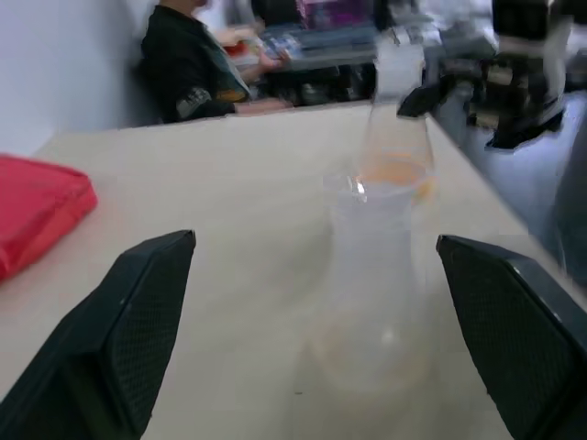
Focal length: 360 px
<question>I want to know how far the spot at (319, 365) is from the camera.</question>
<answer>The camera is 26.9 centimetres from the spot at (319, 365).</answer>
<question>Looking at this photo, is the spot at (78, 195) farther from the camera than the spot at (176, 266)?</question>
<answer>yes</answer>
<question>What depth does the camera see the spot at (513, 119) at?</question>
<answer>It's about 28.1 centimetres away.</answer>
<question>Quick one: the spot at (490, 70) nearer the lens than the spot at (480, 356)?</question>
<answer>no</answer>
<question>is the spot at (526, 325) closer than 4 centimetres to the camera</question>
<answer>no</answer>
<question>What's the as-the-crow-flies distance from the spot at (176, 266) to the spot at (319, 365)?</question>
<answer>Straight line: 21.3 centimetres.</answer>
